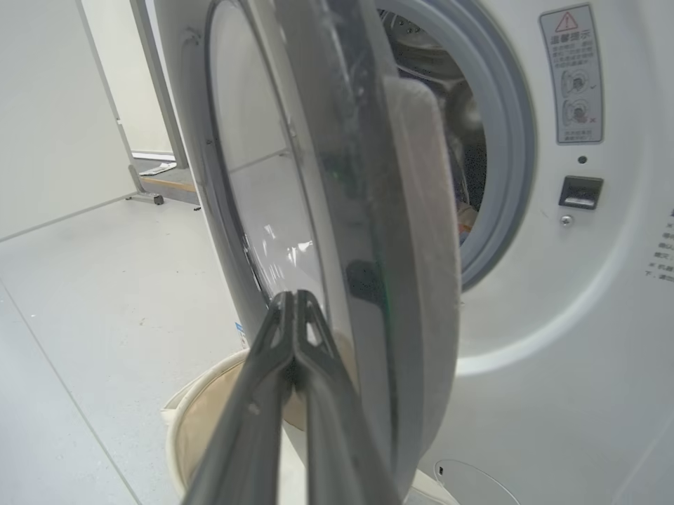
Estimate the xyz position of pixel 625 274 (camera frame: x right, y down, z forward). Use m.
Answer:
(0.177, 0.014, 0.229)

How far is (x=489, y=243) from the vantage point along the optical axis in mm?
286

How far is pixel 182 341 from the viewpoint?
774 mm

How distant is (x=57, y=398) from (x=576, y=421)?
2.801 feet

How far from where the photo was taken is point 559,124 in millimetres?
227

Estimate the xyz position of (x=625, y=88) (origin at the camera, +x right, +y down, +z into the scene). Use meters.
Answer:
(0.155, -0.089, 0.197)

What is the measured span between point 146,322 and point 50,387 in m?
0.244

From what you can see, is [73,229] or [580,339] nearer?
[580,339]

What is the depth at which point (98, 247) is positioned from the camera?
125.9 cm

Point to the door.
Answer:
(338,174)

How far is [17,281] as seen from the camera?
1.074 m

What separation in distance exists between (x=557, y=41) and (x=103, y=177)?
176.0 centimetres

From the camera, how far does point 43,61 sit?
46.89 inches

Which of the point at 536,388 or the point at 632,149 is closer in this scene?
the point at 632,149

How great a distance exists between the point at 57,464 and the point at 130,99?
5.622 ft

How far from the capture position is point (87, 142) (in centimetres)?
138.2

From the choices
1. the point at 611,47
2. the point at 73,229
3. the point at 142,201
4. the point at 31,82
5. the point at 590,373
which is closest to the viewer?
the point at 611,47

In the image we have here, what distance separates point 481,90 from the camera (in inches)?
9.49

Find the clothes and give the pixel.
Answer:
[467,211]
